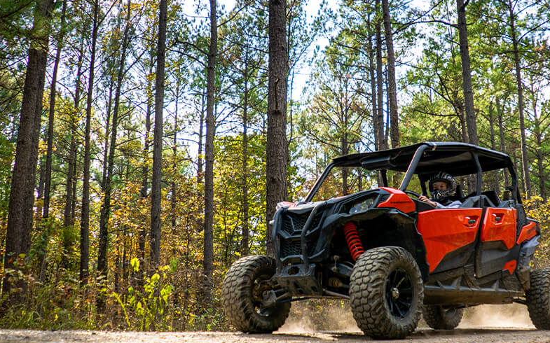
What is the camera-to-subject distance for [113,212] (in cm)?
2803

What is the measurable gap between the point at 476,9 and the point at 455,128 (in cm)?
1379

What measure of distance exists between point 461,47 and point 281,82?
893 centimetres

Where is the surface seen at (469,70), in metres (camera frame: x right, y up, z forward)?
(6.05, 3.15, 16.34)

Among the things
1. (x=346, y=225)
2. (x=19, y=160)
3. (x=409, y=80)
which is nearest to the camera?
(x=346, y=225)

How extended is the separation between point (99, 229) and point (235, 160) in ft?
28.9

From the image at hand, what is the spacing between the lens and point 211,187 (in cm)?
1833

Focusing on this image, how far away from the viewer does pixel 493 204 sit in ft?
26.8

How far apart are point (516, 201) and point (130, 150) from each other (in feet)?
71.6

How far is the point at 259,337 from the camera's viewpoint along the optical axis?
5743mm

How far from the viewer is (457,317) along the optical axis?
9.16 meters

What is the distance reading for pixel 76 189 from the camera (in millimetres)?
33227

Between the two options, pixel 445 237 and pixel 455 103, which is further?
pixel 455 103

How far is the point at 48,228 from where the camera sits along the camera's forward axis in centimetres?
1801

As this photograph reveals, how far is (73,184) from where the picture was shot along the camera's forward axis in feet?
97.0

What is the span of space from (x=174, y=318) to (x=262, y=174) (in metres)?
15.3

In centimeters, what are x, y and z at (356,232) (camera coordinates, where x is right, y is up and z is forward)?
(96, -70, 629)

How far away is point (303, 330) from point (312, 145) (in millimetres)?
26965

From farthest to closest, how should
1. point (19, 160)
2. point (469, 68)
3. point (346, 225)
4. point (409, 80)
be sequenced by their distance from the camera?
point (409, 80) > point (469, 68) > point (19, 160) > point (346, 225)

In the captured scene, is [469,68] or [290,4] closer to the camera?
[469,68]

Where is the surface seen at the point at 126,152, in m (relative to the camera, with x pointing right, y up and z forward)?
(-7.03, 0.99, 26.56)

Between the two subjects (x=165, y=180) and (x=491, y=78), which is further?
(x=165, y=180)

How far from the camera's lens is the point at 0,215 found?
3262cm
